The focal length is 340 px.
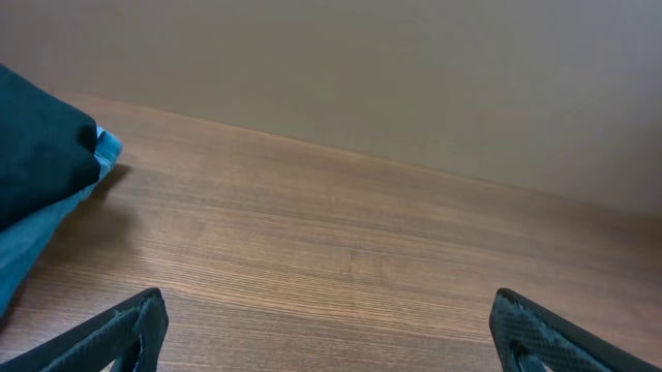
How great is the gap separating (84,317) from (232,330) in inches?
4.22

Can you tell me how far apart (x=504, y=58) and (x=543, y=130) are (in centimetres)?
17.2

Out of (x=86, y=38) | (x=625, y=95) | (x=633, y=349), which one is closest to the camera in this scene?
(x=633, y=349)

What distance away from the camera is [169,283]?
0.289 meters

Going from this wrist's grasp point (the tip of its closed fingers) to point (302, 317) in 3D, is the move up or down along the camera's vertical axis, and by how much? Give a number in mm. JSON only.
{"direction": "down", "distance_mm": 81}

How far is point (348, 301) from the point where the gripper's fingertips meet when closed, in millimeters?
241

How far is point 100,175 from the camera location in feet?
0.883

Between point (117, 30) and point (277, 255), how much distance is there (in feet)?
1.453

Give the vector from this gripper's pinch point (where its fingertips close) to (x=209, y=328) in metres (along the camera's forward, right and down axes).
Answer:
(0.169, -0.096, 0.078)

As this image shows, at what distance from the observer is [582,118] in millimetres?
615

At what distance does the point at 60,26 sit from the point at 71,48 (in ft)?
0.102

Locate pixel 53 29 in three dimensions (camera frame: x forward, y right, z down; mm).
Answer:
(506, -424, -240)

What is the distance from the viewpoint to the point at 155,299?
89 millimetres

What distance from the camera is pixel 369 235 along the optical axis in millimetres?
421

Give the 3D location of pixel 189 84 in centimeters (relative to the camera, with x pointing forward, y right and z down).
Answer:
(55.6, -23.7, -17.1)

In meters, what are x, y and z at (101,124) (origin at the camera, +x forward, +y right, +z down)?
(0.489, -0.339, -0.092)

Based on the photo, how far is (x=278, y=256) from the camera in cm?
35.0

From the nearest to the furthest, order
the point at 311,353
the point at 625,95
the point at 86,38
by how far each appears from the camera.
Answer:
the point at 311,353 < the point at 86,38 < the point at 625,95

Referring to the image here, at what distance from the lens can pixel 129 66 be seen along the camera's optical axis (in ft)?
1.765

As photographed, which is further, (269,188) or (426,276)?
(269,188)

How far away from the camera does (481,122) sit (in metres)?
0.611

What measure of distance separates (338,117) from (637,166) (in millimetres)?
622

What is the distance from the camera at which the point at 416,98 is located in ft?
1.914

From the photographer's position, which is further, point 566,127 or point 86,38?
point 566,127

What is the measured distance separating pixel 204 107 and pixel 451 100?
43.0 centimetres

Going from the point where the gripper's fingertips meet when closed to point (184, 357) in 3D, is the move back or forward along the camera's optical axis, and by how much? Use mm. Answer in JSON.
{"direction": "forward", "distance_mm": 145}

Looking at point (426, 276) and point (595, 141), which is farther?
point (595, 141)
